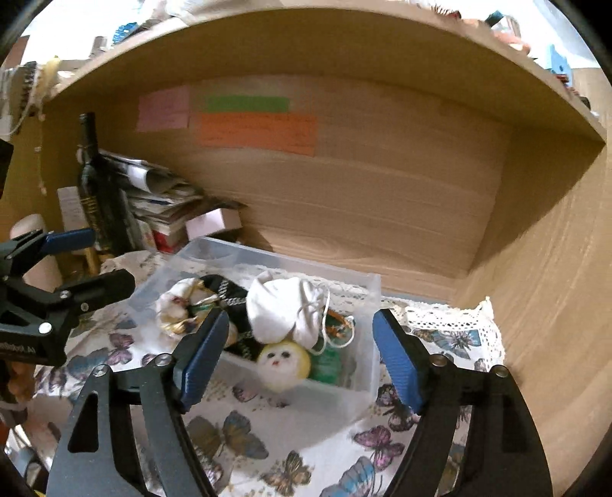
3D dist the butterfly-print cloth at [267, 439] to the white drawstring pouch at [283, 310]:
13 cm
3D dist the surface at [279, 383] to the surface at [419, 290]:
34 cm
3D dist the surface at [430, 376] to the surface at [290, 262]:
24 cm
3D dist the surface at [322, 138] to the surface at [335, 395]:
33 cm
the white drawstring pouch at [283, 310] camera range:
22 cm
